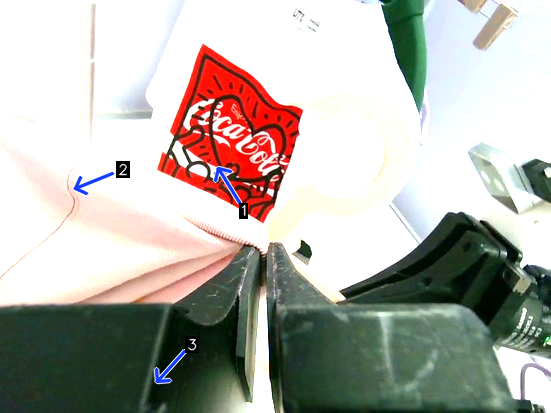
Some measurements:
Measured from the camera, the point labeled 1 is 57.1 cm away.
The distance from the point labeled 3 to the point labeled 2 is 15.6 cm.
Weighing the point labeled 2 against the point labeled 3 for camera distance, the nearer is the point labeled 3.
